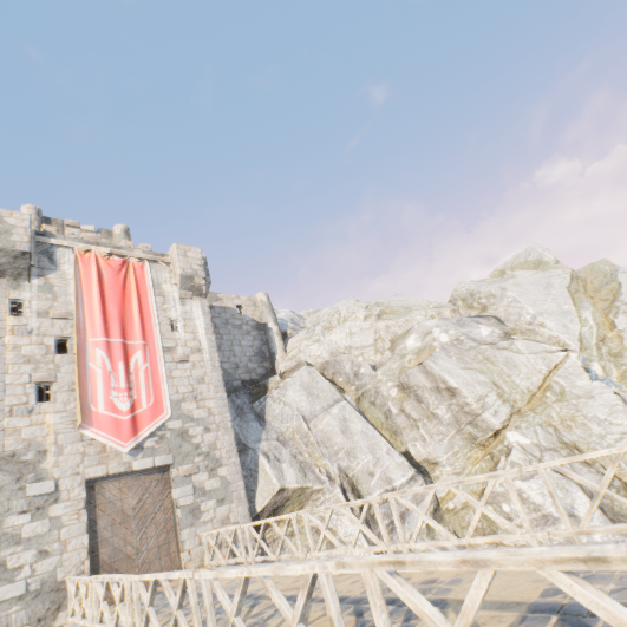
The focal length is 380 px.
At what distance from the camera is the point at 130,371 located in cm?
1526

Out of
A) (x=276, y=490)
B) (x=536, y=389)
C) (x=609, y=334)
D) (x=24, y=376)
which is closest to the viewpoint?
(x=24, y=376)

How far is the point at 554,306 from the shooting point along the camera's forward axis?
21490 millimetres

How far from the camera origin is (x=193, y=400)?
54.1 feet

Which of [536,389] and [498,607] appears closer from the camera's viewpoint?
[498,607]

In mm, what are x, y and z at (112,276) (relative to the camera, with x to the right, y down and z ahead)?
(-8942, -1570, 16671)

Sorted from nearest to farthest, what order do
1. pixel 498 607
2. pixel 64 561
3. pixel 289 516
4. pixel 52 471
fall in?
pixel 498 607, pixel 289 516, pixel 64 561, pixel 52 471

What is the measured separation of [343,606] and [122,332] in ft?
44.7

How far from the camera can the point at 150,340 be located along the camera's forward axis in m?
16.5

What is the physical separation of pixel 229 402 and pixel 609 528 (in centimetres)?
1807

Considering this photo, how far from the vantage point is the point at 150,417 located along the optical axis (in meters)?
14.9

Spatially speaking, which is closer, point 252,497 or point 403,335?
point 252,497

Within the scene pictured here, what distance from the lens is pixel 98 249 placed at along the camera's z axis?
17.0 m

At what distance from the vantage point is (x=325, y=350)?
24.8 metres

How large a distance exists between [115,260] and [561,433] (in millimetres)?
21670

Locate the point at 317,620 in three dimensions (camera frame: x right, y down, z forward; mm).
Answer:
(47, 4729, 5607)

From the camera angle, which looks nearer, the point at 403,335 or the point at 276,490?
the point at 276,490

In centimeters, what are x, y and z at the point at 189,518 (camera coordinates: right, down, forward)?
(-478, 793, 1408)

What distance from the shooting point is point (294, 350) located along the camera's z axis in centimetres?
2466

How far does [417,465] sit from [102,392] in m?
15.0

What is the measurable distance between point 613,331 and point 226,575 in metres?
22.6

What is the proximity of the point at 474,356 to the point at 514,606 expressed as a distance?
1784cm

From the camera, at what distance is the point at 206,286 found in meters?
19.7
